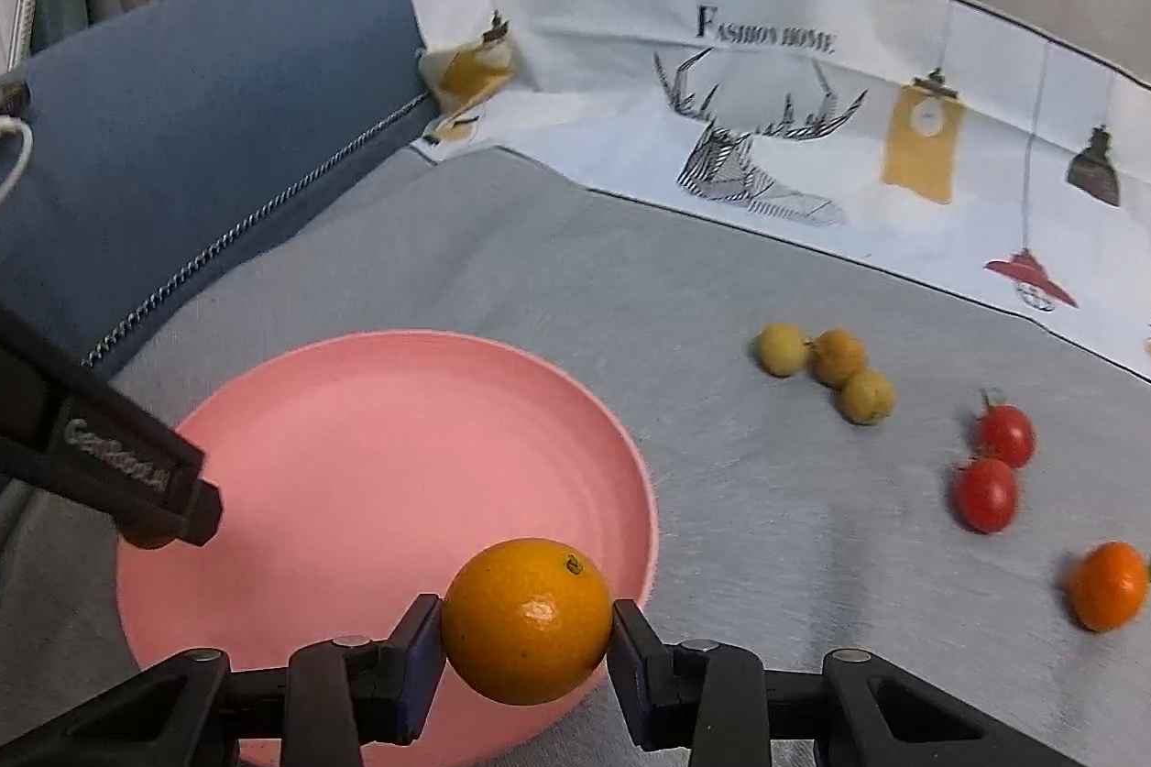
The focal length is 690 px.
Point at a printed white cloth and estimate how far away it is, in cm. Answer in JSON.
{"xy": [809, 113], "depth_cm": 47.3}
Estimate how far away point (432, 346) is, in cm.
30.4
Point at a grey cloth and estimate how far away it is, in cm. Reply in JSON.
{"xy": [764, 572], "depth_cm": 25.3}
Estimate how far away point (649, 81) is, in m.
0.530
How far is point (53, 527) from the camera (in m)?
0.235
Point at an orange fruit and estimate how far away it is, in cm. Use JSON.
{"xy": [526, 631], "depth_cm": 12.2}
